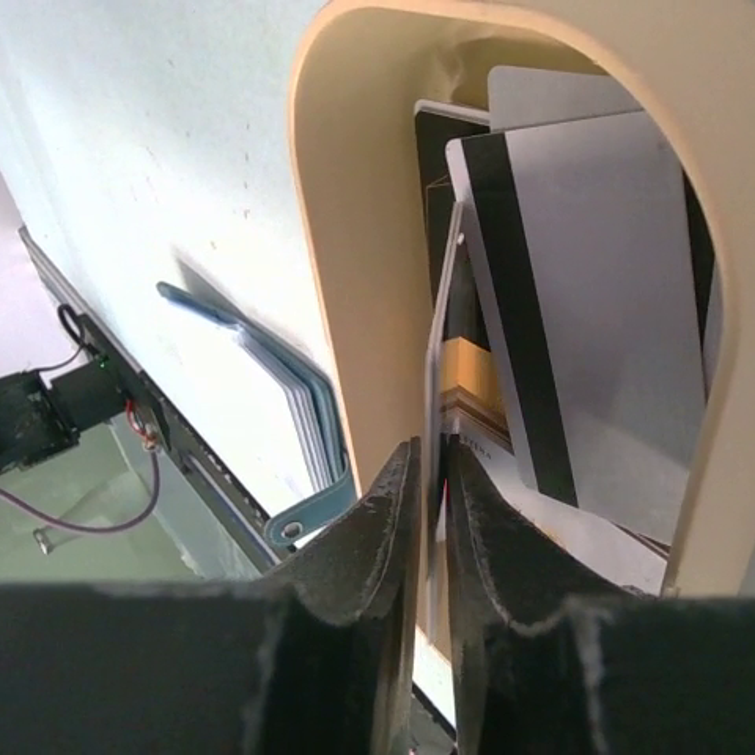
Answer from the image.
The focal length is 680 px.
I need to move sideways to line up with the beige tray at (727, 85), and the move is 38 millimeters to the right.
